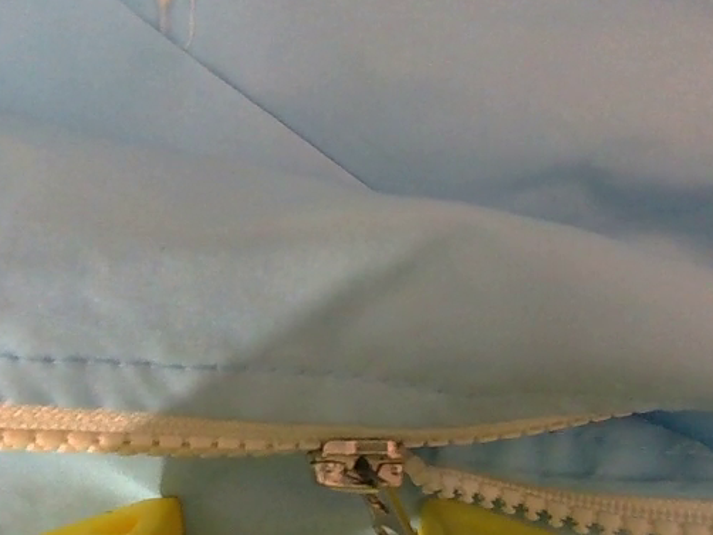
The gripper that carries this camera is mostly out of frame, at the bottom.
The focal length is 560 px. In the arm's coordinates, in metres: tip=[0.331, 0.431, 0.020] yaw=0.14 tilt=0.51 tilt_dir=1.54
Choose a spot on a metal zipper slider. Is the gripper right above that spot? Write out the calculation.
Metal zipper slider: at (357, 466)
Where the gripper would land: (302, 527)
Gap right in the image ≈ 0.006 m
Gap up in the image ≈ 0.013 m
Image right, in the arm's axes = (cos(yaw), sin(yaw)) = (cos(0.14), sin(0.14)) = (0.990, 0.140)
Image up, in the arm's axes = (-sin(yaw), cos(yaw)) = (-0.140, 0.990)
Move = gap right × image right + gap up × image up = 0.006 × (0.990, 0.140) + 0.013 × (-0.140, 0.990) = (0.004, 0.014) m
Goal = tip + move = (0.331, 0.431) + (0.004, 0.014) = (0.335, 0.445) m
Distance to move = √(0.004² + 0.014²) = 0.015 m
Lined up (within 0.02 m)? 0.015 < 0.02, so yes
